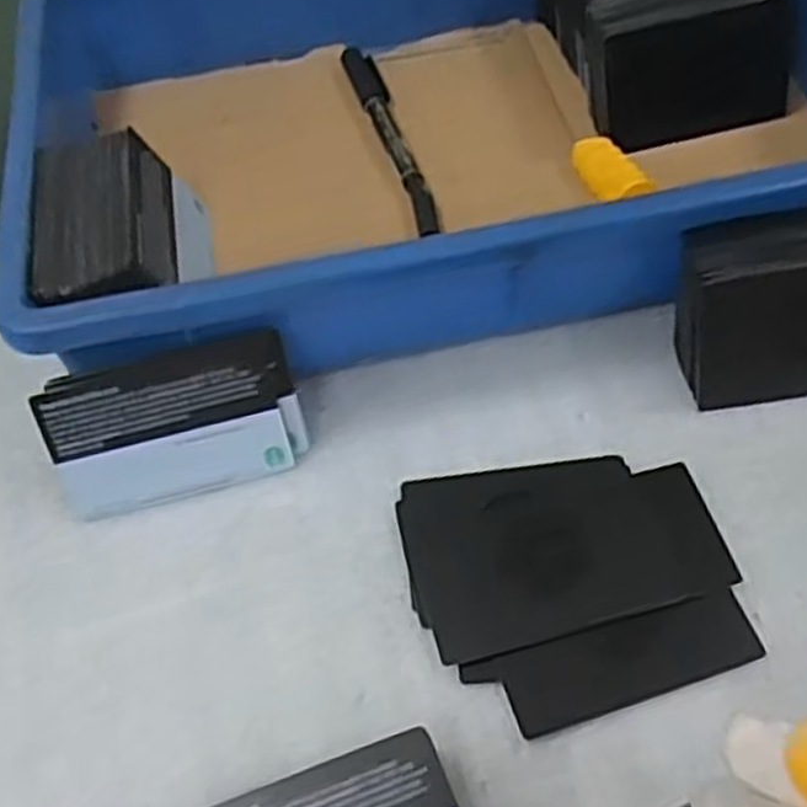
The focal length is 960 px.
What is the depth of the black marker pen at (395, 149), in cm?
45.9
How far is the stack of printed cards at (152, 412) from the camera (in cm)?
35.9
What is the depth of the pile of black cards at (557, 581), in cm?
33.4
